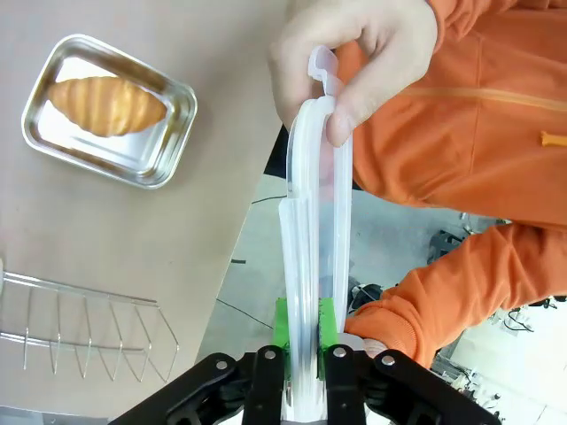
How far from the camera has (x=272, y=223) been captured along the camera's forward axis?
4.799 ft

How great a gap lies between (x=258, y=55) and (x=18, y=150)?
1.090 ft

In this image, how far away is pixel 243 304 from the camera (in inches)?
58.06

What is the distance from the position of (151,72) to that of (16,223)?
235 mm

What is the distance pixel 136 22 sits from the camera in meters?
0.310

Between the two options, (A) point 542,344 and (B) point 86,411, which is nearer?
(B) point 86,411

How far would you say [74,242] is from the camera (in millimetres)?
331

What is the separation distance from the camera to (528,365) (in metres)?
2.361

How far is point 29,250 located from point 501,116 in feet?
1.850

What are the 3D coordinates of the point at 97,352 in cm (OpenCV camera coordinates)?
(-24.4, 17.7, 36.8)

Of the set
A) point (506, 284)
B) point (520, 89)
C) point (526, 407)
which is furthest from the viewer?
point (526, 407)

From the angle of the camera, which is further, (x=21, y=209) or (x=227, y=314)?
(x=227, y=314)

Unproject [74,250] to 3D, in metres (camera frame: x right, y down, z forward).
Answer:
(-0.241, 0.033, 0.333)

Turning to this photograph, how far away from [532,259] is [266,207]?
1.174 metres

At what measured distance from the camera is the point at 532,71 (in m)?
0.248

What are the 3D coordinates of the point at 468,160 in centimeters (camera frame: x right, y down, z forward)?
(22.6, -7.4, 33.3)

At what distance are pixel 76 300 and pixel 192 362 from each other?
204 millimetres

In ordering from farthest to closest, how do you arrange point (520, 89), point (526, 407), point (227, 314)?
point (526, 407), point (227, 314), point (520, 89)

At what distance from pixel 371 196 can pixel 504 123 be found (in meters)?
1.545

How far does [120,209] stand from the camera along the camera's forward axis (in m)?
0.355

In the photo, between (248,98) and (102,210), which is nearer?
(102,210)

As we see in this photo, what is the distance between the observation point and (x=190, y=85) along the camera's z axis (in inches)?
14.47

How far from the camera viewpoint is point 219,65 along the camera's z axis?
38.1 centimetres
